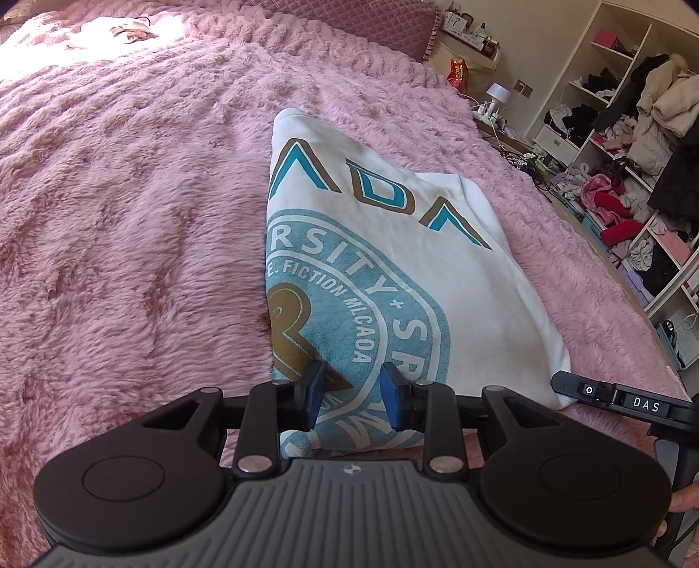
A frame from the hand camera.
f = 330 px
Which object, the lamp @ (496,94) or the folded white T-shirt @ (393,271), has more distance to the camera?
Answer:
the lamp
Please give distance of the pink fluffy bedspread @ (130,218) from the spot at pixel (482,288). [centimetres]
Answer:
about 25.5 cm
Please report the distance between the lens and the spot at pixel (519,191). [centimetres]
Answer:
about 57.7 cm
